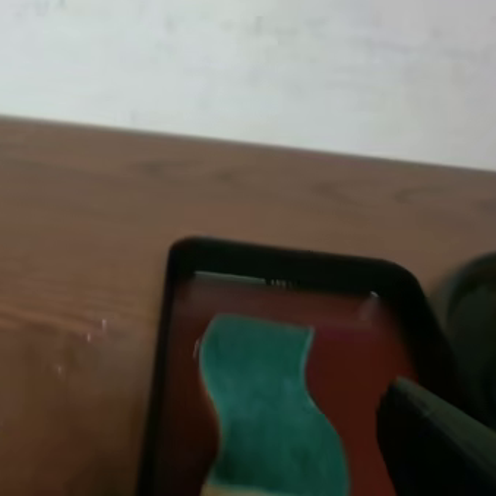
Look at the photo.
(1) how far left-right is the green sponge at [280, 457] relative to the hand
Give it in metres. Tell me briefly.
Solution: 0.05 metres right, more or less.
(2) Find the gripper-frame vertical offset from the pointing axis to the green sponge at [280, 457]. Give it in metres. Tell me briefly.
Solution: 0.13 metres down in the wrist view.
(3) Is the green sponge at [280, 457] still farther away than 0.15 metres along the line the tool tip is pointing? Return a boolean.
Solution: false
